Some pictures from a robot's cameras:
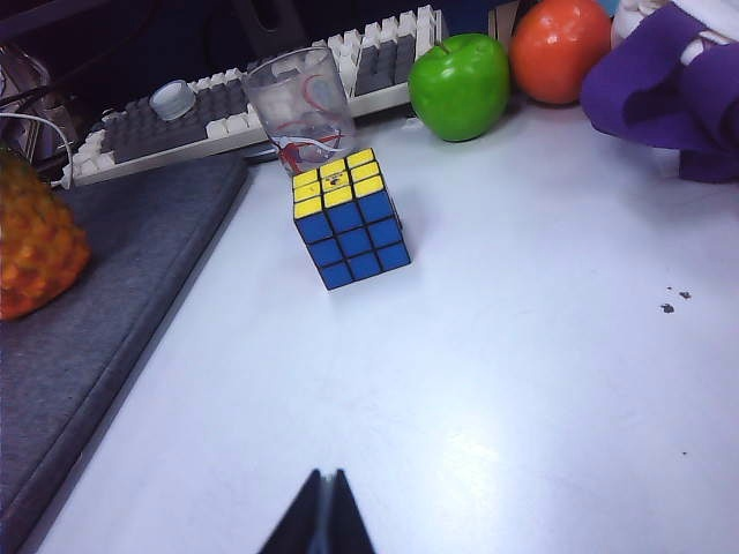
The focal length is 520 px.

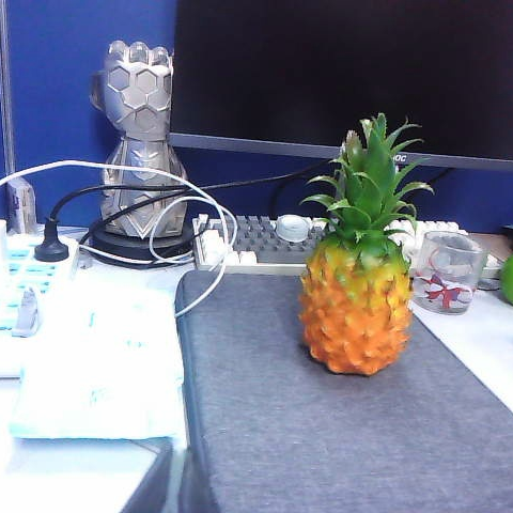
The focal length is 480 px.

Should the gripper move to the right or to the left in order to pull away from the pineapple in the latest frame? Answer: left
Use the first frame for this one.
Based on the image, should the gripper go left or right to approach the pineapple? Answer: left
